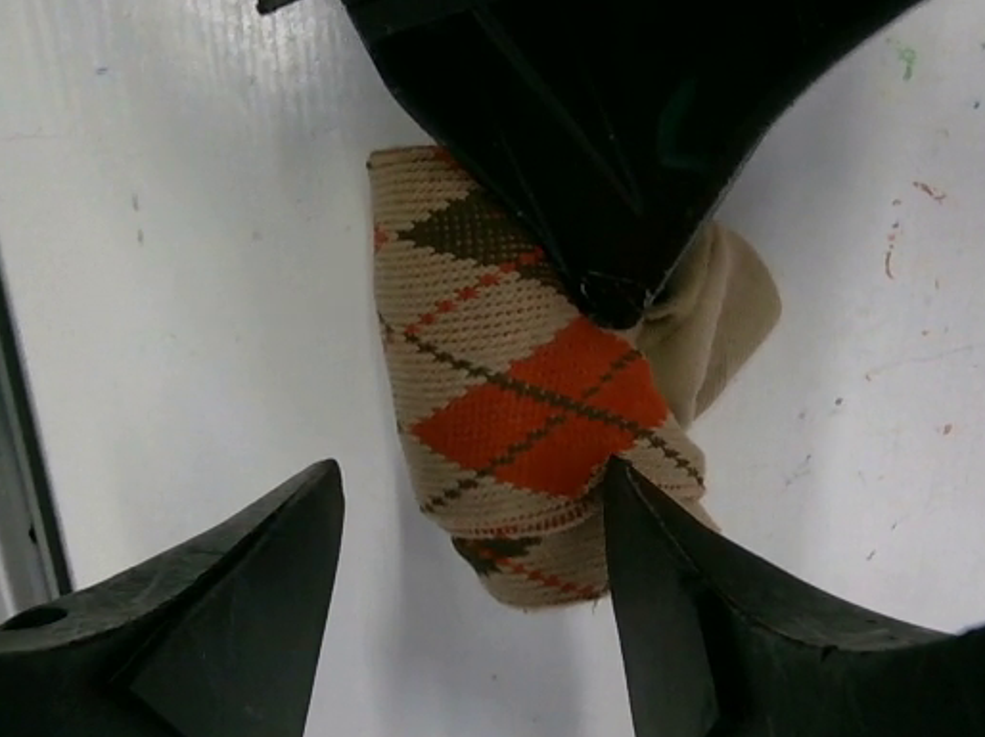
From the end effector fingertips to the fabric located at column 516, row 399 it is 2.0 cm.
